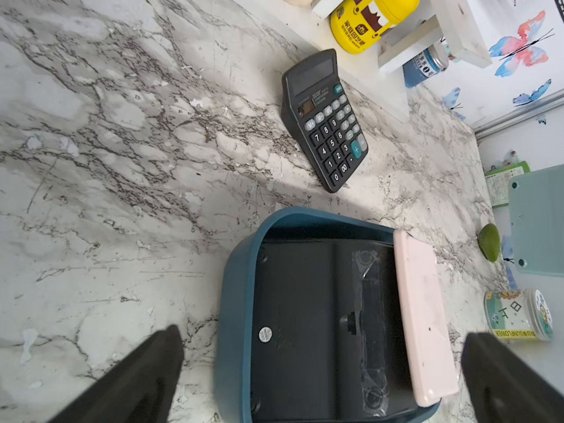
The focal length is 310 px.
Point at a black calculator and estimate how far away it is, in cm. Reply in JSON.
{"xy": [318, 116], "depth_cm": 36.3}
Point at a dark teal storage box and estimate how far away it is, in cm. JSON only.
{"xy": [297, 221], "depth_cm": 25.7}
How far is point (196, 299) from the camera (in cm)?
23.6
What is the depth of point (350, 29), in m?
0.44
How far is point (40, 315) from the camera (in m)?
0.18
